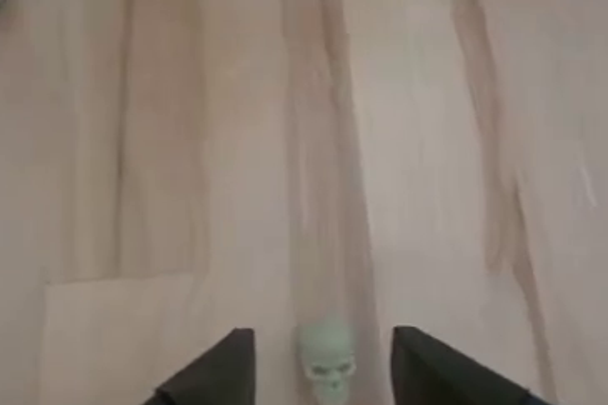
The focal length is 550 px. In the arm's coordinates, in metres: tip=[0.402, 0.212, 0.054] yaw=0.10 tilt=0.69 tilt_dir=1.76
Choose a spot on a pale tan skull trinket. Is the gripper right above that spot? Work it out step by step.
Pale tan skull trinket: at (325, 364)
Going straight down, the gripper lands at: (318, 372)
Offset right in the image ≈ 0.002 m
Offset up in the image ≈ 0.002 m
Image right, in the arm's axes = (cos(yaw), sin(yaw)) = (cos(0.10), sin(0.10)) = (0.995, 0.100)
Image up, in the arm's axes = (-sin(yaw), cos(yaw)) = (-0.100, 0.995)
Move = offset right * image right + offset up * image up = 0.002 * (0.995, 0.100) + 0.002 * (-0.100, 0.995) = (0.002, 0.002) m
Goal = tip + move = (0.402, 0.212) + (0.002, 0.002) = (0.404, 0.214) m
Length of the move = sqrt(0.002^2 + 0.002^2) = 0.003 m
Lined up (within 0.02 m)? 0.003 < 0.02, so yes
